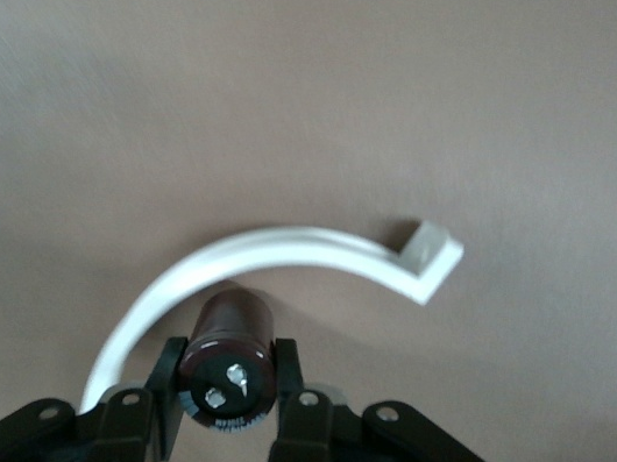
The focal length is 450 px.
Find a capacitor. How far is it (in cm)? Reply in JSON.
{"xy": [227, 360], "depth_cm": 13.3}
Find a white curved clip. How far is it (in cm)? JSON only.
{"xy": [267, 261], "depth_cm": 16.4}
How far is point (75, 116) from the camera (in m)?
0.17
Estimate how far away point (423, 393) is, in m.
0.20
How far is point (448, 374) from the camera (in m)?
0.19
